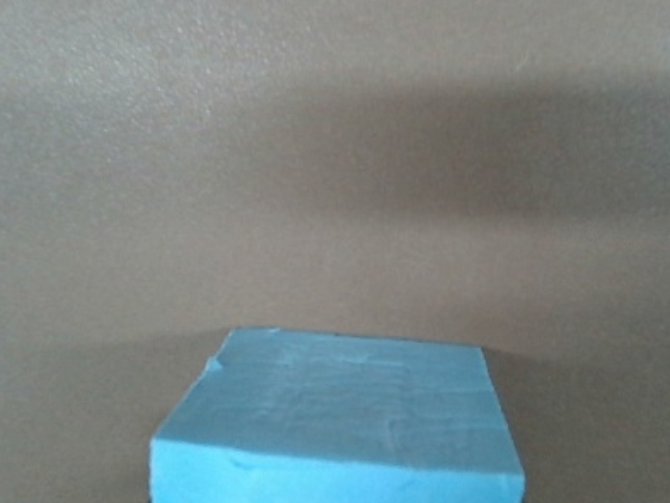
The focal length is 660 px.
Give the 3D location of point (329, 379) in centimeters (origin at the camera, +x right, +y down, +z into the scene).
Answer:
(-0.1, 2.6, 13.6)

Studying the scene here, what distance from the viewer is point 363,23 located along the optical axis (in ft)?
0.466

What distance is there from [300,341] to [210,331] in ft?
0.074

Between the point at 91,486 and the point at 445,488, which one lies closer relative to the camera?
the point at 445,488

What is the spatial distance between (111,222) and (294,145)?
0.046 m

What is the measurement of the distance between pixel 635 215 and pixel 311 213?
0.074 metres

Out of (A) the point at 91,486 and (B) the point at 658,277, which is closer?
(B) the point at 658,277

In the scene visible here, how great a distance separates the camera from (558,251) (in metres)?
0.148

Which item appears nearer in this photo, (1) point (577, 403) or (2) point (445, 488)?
(2) point (445, 488)

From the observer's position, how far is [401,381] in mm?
138

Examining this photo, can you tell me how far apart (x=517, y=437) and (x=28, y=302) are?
122mm

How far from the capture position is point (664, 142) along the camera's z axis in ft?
0.464

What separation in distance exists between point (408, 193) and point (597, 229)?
44 mm

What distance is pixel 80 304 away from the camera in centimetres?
16.0

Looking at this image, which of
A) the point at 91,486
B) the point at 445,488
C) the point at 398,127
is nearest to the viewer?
the point at 445,488

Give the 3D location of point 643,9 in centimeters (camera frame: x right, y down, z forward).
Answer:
(6.6, -5.2, 13.6)

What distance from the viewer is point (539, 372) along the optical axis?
15.5 cm

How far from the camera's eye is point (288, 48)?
14.4 centimetres

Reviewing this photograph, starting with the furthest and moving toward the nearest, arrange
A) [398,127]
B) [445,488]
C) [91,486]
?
[91,486] → [398,127] → [445,488]

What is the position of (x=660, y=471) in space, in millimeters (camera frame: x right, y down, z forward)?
(81, 55, 157)

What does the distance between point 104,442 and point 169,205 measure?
63 millimetres

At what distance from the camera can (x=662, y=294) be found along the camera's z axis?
0.148 m

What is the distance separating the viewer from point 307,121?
5.80 inches
